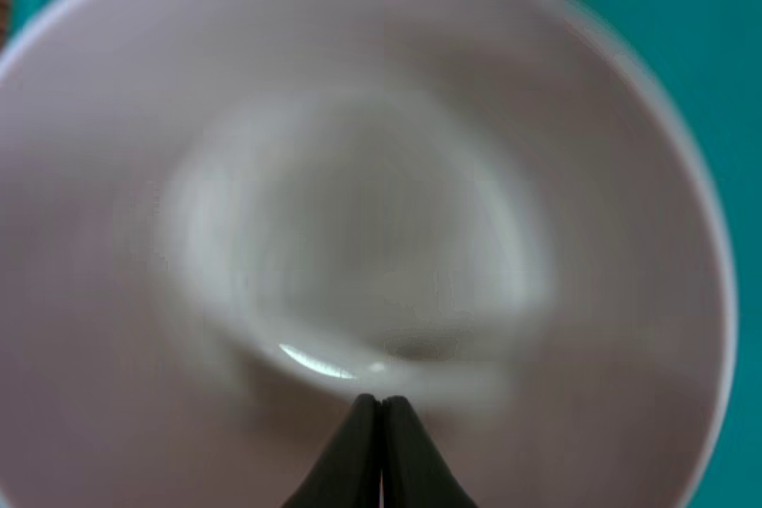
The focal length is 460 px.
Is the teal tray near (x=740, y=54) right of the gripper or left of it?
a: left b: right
b
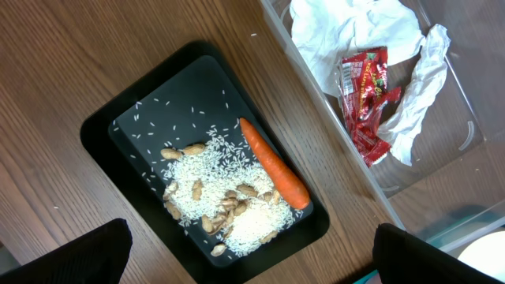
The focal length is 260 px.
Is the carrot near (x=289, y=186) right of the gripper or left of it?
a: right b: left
a
